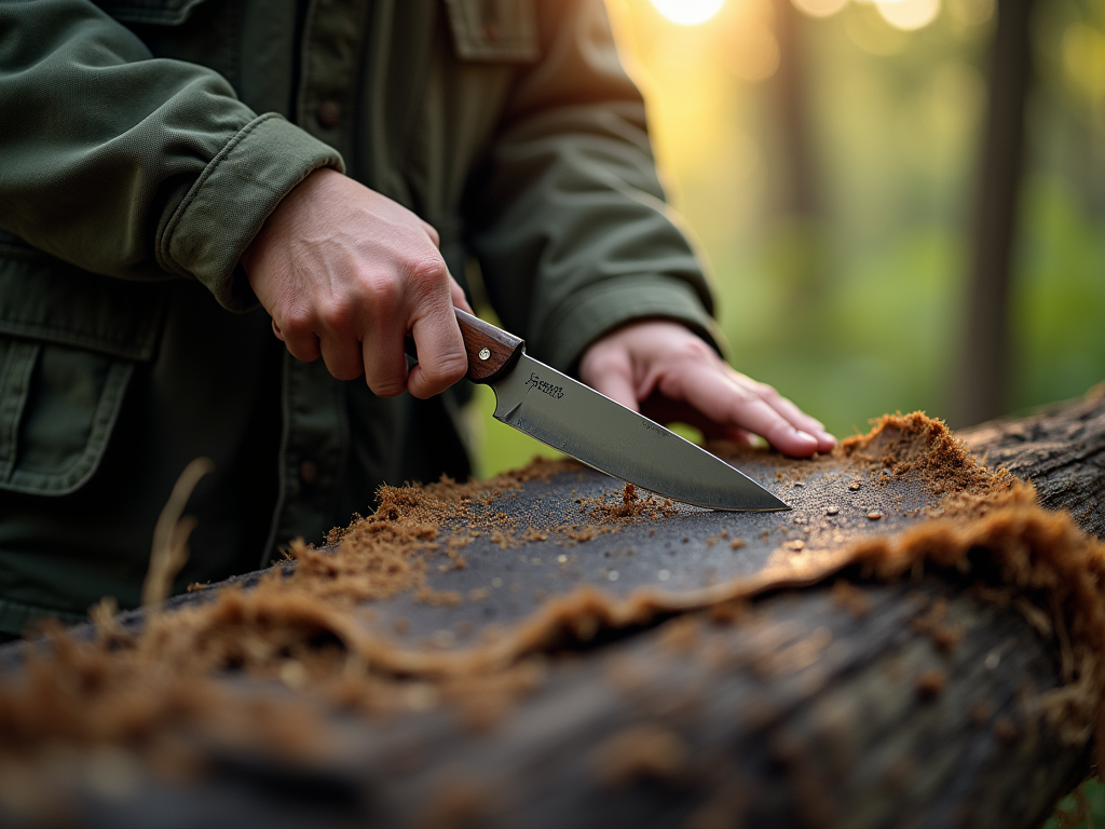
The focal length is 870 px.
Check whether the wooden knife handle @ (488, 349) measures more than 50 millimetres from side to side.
No.

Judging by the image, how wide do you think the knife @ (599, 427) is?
32 millimetres.

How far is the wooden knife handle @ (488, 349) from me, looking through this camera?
422 millimetres.

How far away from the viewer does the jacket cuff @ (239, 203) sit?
383 millimetres.

